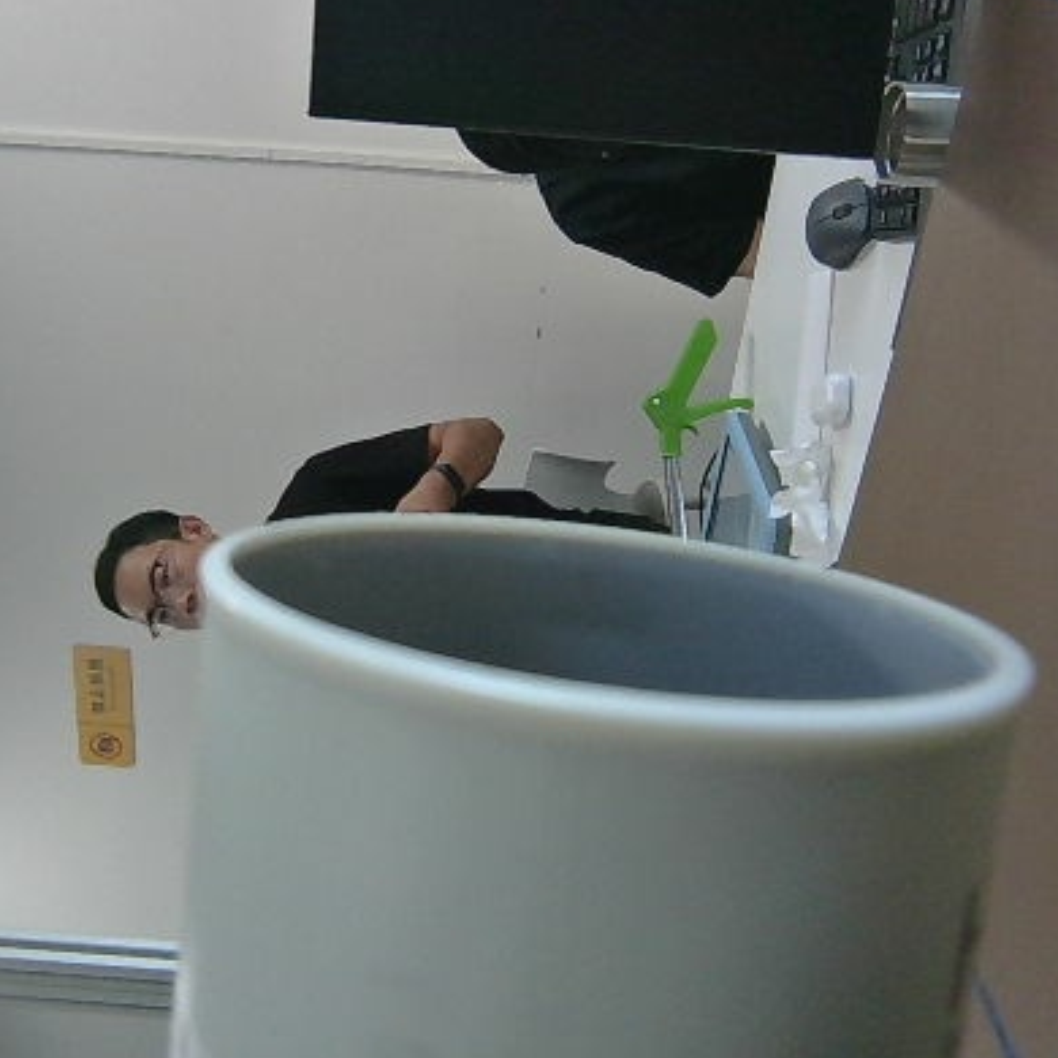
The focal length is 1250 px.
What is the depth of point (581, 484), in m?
2.125
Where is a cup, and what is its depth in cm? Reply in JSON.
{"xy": [579, 809], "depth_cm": 10.6}
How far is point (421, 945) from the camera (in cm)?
10.9
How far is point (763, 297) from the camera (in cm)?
139.4
